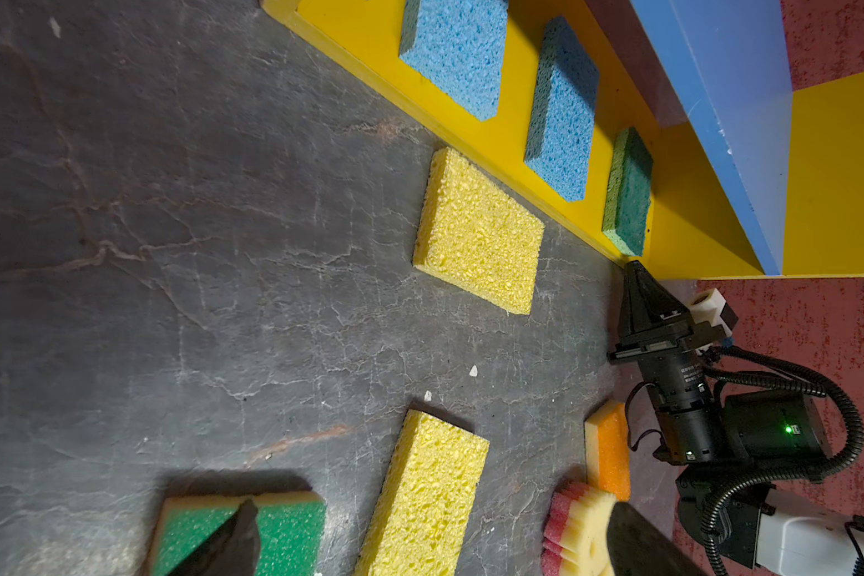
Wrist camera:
Prompt: Lateral shift needed to align the end effector with the green sponge at x=624, y=225? (in inches)
Response: Right by 8.1 inches

Prompt: Lateral shift needed to align the end effector with the blue sponge at x=568, y=75? (in inches)
Response: Right by 4.7 inches

Prompt: Lateral shift needed to align the end effector with the board sponge at x=409, y=554? (in inches)
Response: Left by 0.5 inches

Prompt: If we only count the gripper's forward direction, how far is the blue sponge at x=568, y=75 from the fingertips? (in inches)
Response: About 11.9 inches

Prompt: how far do the fingers have to go forward to get to the green sponge at x=624, y=225
(in inches)
Response: About 12.9 inches

